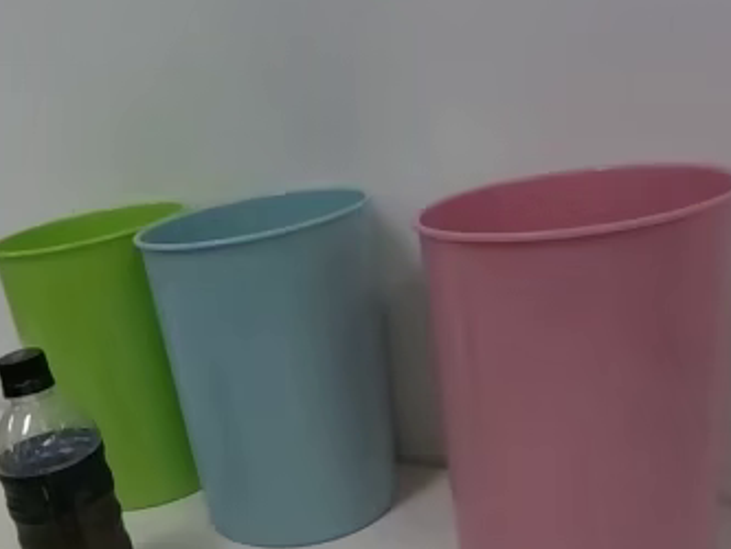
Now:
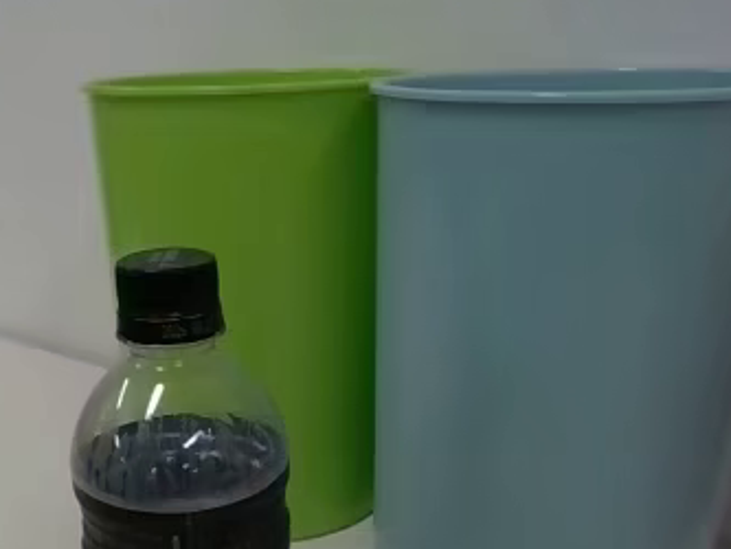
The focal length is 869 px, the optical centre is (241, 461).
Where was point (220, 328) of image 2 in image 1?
[52, 383]
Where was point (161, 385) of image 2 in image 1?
[28, 416]
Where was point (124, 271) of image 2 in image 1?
[0, 364]
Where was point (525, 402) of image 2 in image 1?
[234, 397]
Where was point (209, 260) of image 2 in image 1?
[39, 352]
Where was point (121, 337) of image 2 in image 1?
[6, 396]
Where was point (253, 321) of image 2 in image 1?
[105, 373]
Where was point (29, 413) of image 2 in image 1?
hidden
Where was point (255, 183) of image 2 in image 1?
[88, 296]
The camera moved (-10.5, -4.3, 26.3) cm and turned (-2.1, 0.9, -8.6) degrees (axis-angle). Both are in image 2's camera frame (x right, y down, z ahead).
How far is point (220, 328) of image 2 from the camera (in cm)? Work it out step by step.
Same point in image 1: (52, 383)
Lens distortion: small
With the camera's turn undone = (52, 383) rotated by (2.1, -0.9, 8.6) degrees = (53, 322)
Parallax in x = 53 - 220 = -167 px
Pixels from centre = 53 - 241 = -188 px
Depth = (focal length · move right - pixels from centre · move ahead) / parallax = (869 · (-10.5) - (-188) · 26.3) / (-167) = (-9124.5 - (-4944.4)) / (-167) = -4180.1 / (-167) = 25.0 cm
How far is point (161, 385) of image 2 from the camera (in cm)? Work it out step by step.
Same point in image 1: (28, 416)
Lens distortion: small
With the camera's turn undone = (28, 416) rotated by (2.1, -0.9, 8.6) degrees = (24, 351)
Parallax in x = 24 - 161 = -137 px
Pixels from centre = 24 - 241 = -217 px
Depth = (focal length · move right - pixels from centre · move ahead) / parallax = (869 · (-10.5) - (-217) · 26.3) / (-137) = (-9124.5 - (-5707.1)) / (-137) = -3417.4 / (-137) = 24.9 cm
